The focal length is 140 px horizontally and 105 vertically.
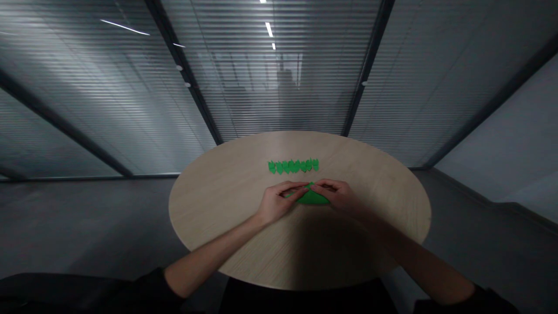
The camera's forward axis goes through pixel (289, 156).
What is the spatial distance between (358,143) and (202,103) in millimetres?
1106

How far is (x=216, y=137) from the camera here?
3.789 feet

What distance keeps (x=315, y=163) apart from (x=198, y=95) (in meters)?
1.002

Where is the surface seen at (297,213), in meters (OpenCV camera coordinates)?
(0.019, 0.189, 0.342)

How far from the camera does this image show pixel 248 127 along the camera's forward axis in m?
1.706

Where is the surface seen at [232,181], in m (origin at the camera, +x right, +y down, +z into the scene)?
(-0.192, 0.109, 0.452)

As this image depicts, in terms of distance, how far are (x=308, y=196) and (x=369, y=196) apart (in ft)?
0.706

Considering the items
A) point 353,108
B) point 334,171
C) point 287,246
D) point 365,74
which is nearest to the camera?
point 287,246

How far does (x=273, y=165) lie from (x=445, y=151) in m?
1.934

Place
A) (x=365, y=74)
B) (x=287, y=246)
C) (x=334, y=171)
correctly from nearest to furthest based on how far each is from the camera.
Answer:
(x=287, y=246)
(x=334, y=171)
(x=365, y=74)

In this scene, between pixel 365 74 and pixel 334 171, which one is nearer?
pixel 334 171

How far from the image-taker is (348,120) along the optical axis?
3.569 ft

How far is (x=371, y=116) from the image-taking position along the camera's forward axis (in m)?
1.098

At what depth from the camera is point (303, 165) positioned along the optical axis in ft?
1.721

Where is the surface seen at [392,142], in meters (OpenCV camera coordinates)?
(0.995, -0.188, 1.325)

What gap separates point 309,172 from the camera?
1.652ft

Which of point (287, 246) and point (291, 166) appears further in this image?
point (291, 166)

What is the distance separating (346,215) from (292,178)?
0.213m

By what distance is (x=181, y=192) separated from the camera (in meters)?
0.410

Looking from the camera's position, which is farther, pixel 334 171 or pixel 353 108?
pixel 353 108

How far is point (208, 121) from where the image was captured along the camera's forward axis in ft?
3.440

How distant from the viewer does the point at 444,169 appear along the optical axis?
1.489 metres

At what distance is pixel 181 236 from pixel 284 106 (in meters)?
2.063
